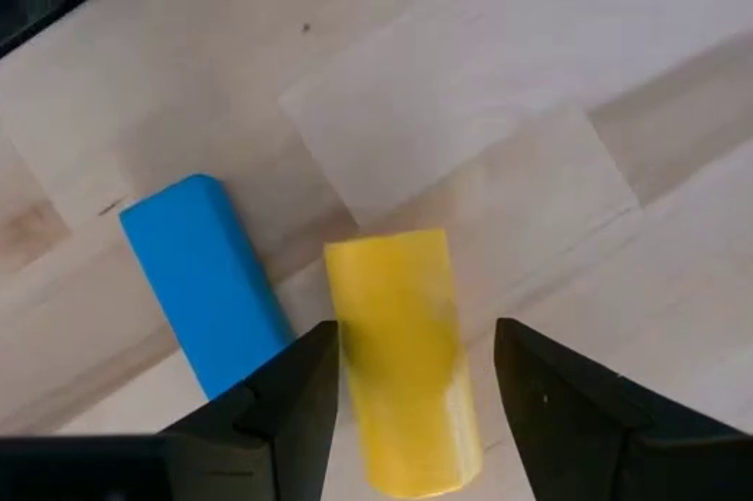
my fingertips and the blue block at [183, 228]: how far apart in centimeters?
6.4 cm.
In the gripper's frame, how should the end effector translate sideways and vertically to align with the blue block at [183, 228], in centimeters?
Left: 5.8 cm and up: 2.3 cm.
